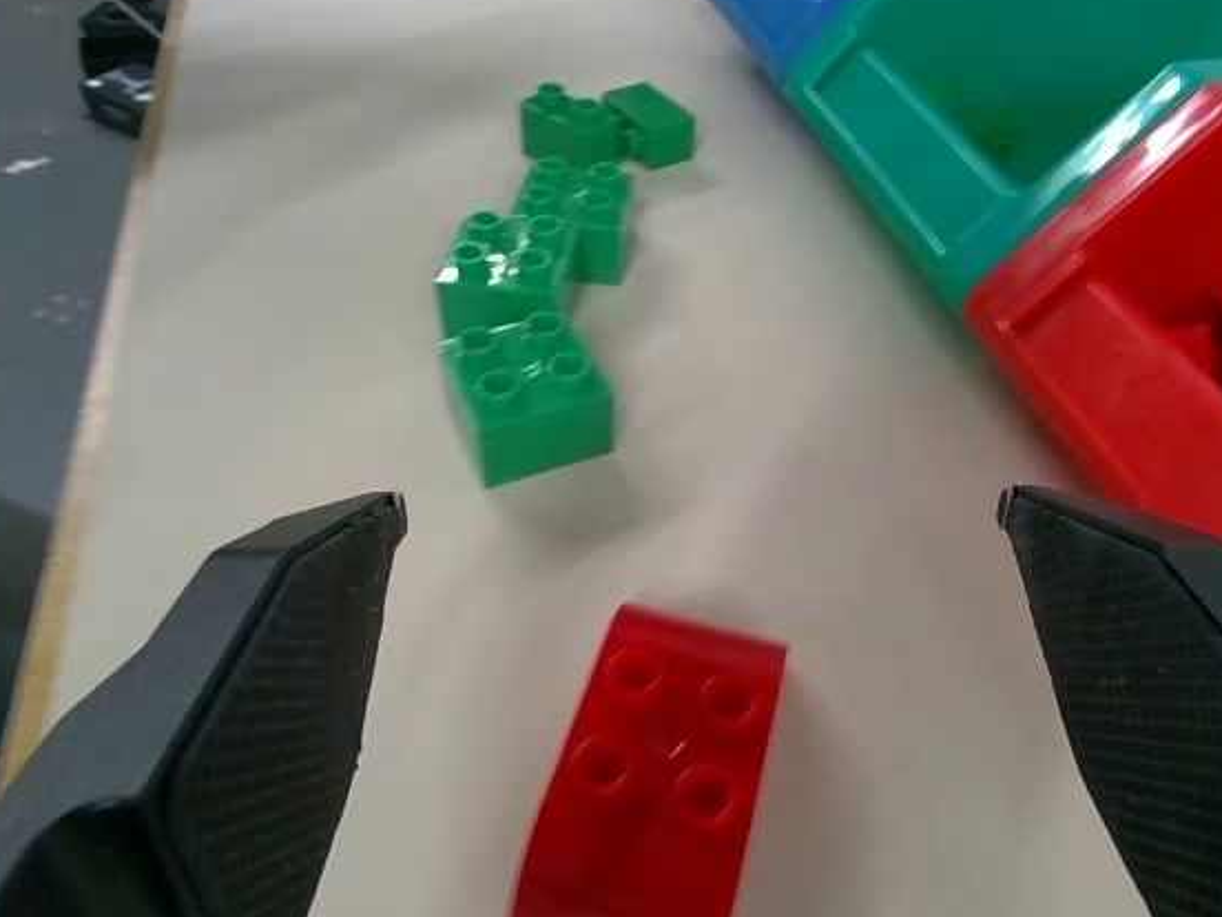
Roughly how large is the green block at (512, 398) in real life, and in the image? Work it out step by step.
Real span ≈ 3.2 cm
Endpoints: (459, 414), (601, 372)
Span in pixels = √((601 - 459)² + (414 - 372)²) = 148 px
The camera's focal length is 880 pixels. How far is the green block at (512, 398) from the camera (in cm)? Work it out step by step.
Distance = focal length × real span / span in pixels = 880 × 3.2 / 148 = 19.0 cm
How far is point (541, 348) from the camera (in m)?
0.198
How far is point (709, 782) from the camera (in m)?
0.127
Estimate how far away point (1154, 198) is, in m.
0.186
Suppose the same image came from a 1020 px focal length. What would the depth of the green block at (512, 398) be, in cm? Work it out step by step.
Distance = focal length × real span / span in pixels = 1020 × 3.2 / 148 = 22.1 cm
